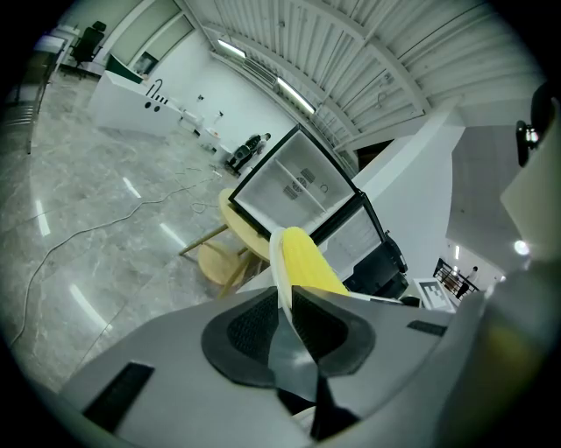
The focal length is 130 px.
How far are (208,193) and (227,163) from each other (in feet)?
6.476

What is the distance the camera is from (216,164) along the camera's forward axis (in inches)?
116.24

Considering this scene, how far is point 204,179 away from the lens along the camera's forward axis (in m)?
2.029

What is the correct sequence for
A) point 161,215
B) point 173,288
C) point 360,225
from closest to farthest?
point 360,225, point 173,288, point 161,215

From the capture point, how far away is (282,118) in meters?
3.370

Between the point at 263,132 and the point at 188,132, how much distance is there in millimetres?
2268

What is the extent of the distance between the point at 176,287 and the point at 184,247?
1.228 feet

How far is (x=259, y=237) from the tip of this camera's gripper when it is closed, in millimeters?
523

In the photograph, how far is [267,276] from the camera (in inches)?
36.26

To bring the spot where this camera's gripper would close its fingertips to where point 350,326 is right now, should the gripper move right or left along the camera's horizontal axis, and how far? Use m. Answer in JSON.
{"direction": "right", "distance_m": 0.025}

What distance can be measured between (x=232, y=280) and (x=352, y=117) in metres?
3.343

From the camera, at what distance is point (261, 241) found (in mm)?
601

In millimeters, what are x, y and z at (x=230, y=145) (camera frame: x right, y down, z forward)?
(-1530, -2335, 3501)

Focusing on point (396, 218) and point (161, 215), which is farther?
point (161, 215)

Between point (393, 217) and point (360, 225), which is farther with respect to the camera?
point (393, 217)

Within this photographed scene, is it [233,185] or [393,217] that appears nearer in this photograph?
[393,217]

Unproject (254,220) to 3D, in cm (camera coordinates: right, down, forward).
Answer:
(-12.8, -1.0, 61.2)

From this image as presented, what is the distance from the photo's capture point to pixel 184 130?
2831mm

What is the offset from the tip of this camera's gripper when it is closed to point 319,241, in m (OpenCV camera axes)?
(0.163, 0.029, 0.476)

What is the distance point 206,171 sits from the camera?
2.278m

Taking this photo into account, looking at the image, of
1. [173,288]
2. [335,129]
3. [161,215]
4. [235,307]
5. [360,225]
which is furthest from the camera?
[335,129]

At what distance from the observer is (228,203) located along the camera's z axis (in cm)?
61.8

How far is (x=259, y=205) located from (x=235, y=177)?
10.051 ft

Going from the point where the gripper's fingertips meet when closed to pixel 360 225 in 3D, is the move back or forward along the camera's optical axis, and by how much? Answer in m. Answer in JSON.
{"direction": "forward", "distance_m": 0.491}

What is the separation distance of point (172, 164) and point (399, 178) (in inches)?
101.46

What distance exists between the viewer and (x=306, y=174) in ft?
2.417

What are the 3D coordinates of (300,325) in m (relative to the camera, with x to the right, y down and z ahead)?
(0.016, 0.088, 0.096)
